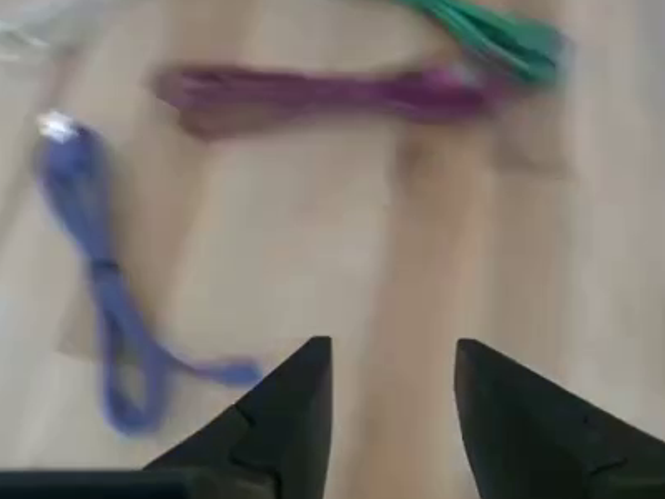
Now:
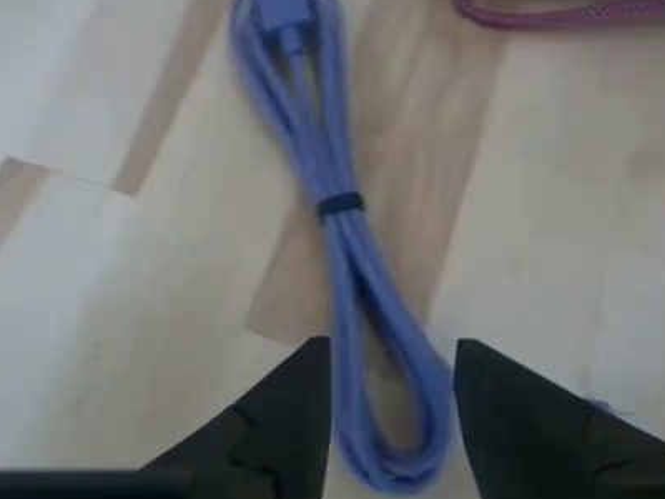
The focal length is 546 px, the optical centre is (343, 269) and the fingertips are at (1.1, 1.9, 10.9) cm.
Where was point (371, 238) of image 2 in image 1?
[124, 286]
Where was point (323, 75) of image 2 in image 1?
[96, 190]
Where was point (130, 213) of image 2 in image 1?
out of view
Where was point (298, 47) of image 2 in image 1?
[80, 175]
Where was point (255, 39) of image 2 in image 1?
[52, 176]
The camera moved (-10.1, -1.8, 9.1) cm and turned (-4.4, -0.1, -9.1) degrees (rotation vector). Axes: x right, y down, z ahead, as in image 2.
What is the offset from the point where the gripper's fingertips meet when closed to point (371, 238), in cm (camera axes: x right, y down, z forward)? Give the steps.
In image 1: (124, 286)
Lens distortion: small
With the camera's turn undone = (124, 286) rotated by (4.4, 0.1, 9.1) degrees = (128, 209)
Parallax in x = 128 − 371 = -243 px
Pixels from centre = 128 − 343 = -215 px
Depth = (focal length × move right − pixels from centre × move ahead) ÷ parallax = (546 × (-10.1) − (-215) × 9.1) ÷ (-243) = (-5514.6 − (-1956.5)) ÷ (-243) = -3558.1 ÷ (-243) = 14.6 cm
Right of the camera = (x − centre x) × depth ÷ focal length = (371 − 343) × 14.6 ÷ 546 = 0.7 cm
Down from the camera = (y − centre y) × depth ÷ focal length = (238 − 269) × 14.6 ÷ 546 = -0.8 cm
Offset = (right, down, depth) − fingertips = (0.7, -0.8, 14.6) − (1.1, 1.9, 10.9) = (-0.4, -2.7, 3.7) cm
Would the fingertips close on that exact spot? no
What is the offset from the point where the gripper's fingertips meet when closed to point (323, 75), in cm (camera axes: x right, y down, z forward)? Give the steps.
In image 1: (96, 190)
Lens distortion: small
With the camera's turn undone = (96, 190) rotated by (4.4, 0.1, 9.1) degrees = (112, 108)
Parallax in x = 112 − 323 = -211 px
Pixels from centre = 112 − 343 = -231 px
Depth = (focal length × move right − pixels from centre × move ahead) ÷ parallax = (546 × (-10.1) − (-231) × 9.1) ÷ (-211) = (-5514.6 − (-2102.1)) ÷ (-211) = -3412.5 ÷ (-211) = 16.2 cm
Right of the camera = (x − centre x) × depth ÷ focal length = (323 − 343) × 16.2 ÷ 546 = -0.6 cm
Down from the camera = (y − centre y) × depth ÷ focal length = (75 − 269) × 16.2 ÷ 546 = -5.8 cm
Offset = (right, down, depth) − fingertips = (-0.6, -5.8, 16.2) − (1.1, 1.9, 10.9) = (-1.7, -7.7, 5.3) cm
Would the fingertips close on that exact spot? no
